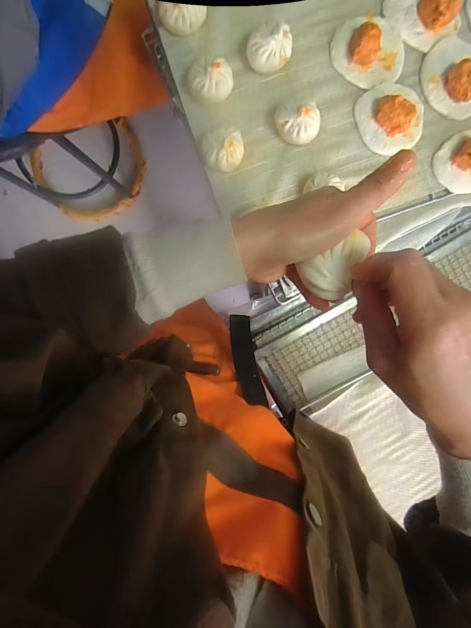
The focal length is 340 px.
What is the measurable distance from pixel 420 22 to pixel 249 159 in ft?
0.918

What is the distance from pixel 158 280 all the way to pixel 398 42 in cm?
48.1

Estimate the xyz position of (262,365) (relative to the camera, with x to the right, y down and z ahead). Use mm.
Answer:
(41, 79, 526)

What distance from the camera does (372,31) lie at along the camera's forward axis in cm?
41.9

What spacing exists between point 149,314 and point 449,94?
1.638ft

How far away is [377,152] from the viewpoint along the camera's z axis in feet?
1.544

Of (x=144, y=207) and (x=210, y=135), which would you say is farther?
(x=144, y=207)

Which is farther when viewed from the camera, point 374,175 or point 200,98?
point 200,98

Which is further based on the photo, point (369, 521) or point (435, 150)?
point (435, 150)

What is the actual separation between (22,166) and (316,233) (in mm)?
1104

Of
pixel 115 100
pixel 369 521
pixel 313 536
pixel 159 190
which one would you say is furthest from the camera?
pixel 159 190

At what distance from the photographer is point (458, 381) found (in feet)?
0.669

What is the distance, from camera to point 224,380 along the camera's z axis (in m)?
0.442

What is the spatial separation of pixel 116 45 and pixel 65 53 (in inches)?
3.04

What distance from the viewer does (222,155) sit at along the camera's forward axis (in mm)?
430

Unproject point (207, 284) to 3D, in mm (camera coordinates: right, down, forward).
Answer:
(-20, -21, 244)

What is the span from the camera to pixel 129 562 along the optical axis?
143 mm

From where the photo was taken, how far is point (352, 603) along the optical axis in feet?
0.634

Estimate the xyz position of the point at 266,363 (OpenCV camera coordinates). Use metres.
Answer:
(0.047, 0.076, 0.527)

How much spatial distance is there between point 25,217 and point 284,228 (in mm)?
1256

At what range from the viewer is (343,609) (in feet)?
0.609

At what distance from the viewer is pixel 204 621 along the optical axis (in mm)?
112

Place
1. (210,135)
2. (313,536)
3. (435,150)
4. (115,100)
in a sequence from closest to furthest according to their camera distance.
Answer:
1. (313,536)
2. (210,135)
3. (435,150)
4. (115,100)
